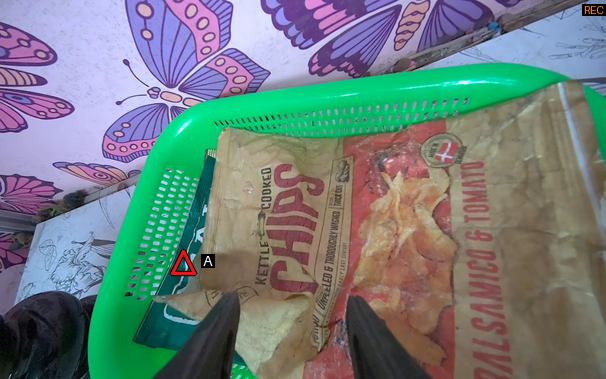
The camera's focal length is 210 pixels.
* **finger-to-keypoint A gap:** 18.7 cm
